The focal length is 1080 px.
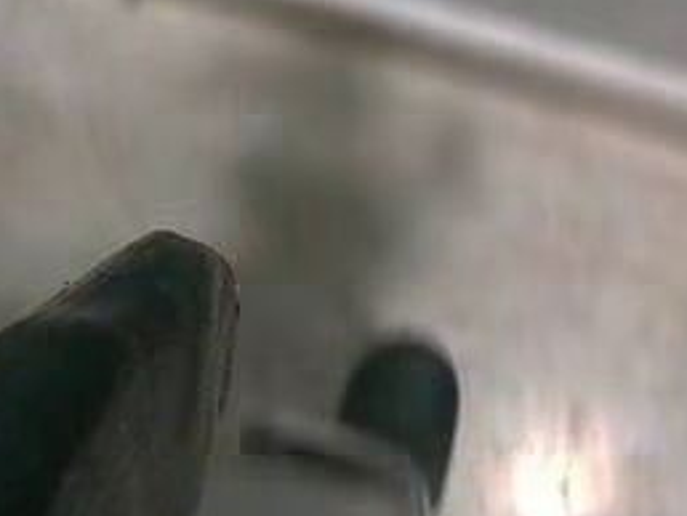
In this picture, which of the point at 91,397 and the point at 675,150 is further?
the point at 675,150

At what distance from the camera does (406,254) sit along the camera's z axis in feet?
2.007

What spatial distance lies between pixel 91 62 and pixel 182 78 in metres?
0.052

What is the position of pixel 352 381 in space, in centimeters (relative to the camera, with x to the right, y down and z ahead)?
(0.6, 7.0, 62.2)

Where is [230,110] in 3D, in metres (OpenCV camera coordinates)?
(-0.062, -0.083, 0.619)

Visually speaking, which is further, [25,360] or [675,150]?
[675,150]

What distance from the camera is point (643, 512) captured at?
0.599 metres

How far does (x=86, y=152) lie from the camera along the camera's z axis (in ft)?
2.075

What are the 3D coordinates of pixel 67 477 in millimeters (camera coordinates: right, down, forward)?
(-16, 13, 68)

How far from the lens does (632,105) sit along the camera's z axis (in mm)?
587

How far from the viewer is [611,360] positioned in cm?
60.0

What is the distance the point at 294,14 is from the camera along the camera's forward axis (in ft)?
1.986

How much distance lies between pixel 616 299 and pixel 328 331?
0.533 feet

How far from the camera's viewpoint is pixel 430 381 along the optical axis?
614 millimetres

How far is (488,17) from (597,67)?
0.068 meters

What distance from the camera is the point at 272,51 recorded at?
613 mm

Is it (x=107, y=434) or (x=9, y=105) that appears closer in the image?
(x=107, y=434)

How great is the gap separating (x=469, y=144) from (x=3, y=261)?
269mm

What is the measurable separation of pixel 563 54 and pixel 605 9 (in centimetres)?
8.2

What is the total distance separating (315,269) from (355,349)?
50 mm

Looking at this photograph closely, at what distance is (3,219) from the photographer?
64.1 cm
